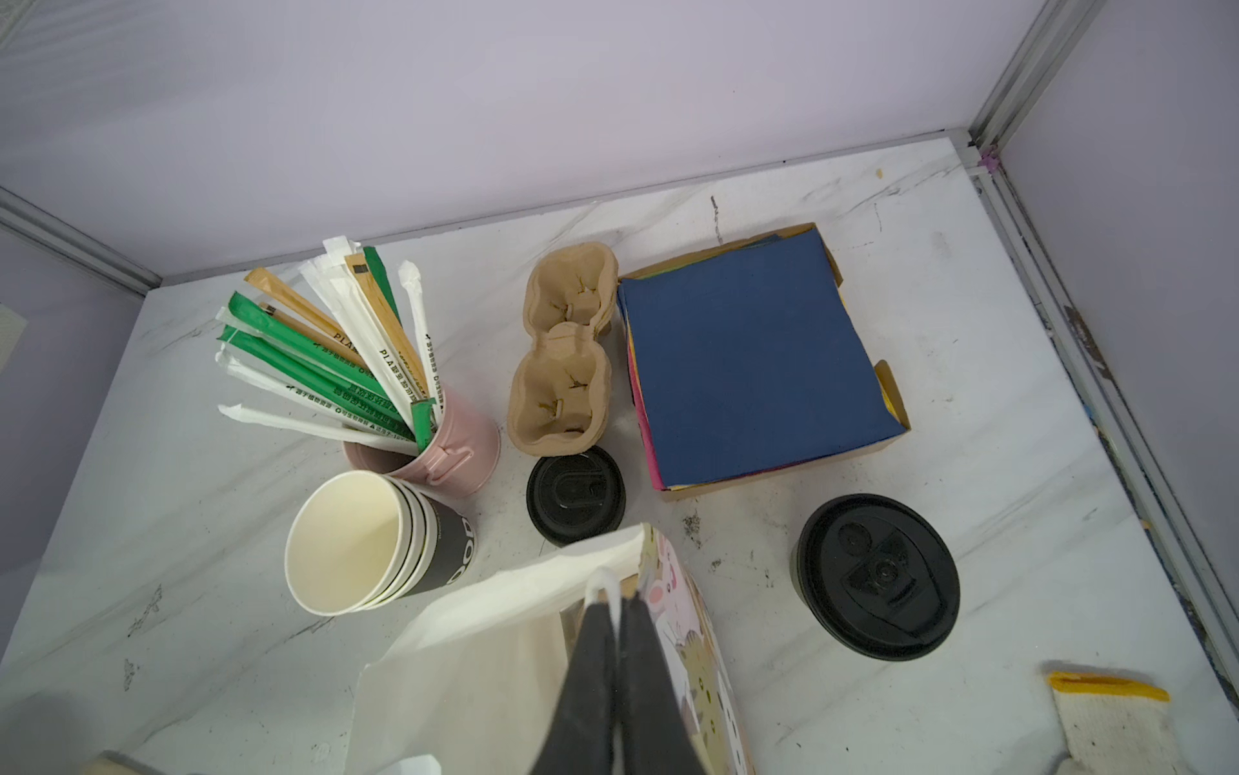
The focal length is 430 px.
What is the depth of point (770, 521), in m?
0.388
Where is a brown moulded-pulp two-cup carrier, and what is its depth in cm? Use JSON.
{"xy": [561, 383], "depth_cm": 44.6}
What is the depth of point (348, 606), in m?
0.288
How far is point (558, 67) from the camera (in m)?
0.439
